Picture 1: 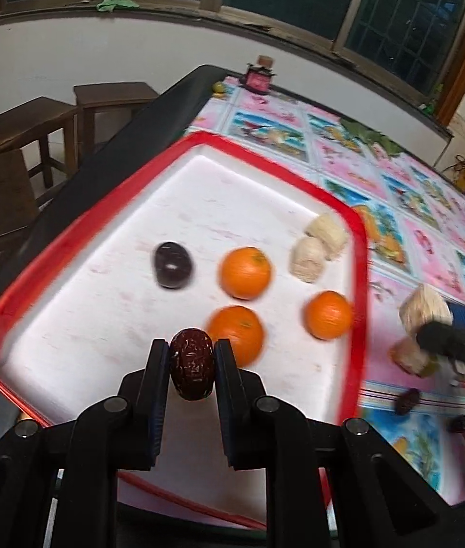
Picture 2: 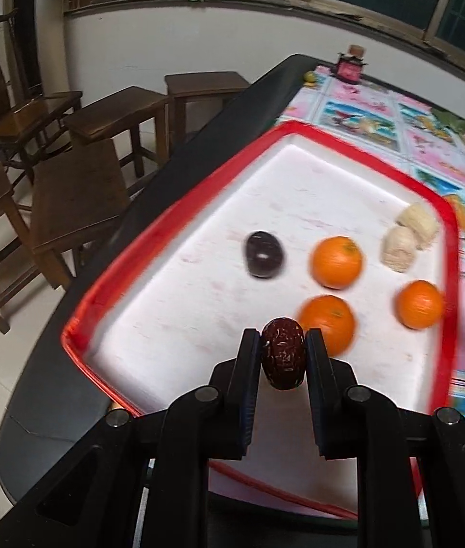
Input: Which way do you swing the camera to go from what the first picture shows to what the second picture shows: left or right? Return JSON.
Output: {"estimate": "left"}
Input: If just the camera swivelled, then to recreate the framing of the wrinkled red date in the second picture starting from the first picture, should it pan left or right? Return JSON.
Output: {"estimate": "left"}
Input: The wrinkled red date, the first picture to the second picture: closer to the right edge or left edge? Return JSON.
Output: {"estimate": "right edge"}
